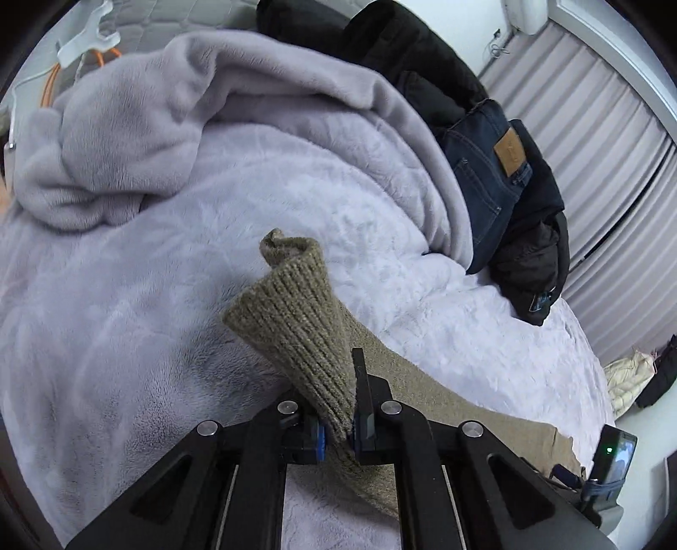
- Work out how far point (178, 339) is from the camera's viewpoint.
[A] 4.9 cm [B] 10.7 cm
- [B]
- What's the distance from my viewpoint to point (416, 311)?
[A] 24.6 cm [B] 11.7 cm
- [A]
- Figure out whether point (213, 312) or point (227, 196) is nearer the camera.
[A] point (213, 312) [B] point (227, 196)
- [A]
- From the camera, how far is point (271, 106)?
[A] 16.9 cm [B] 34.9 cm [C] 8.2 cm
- [A]
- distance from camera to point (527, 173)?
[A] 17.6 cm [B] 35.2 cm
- [B]
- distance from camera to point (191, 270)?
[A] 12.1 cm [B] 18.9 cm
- [A]
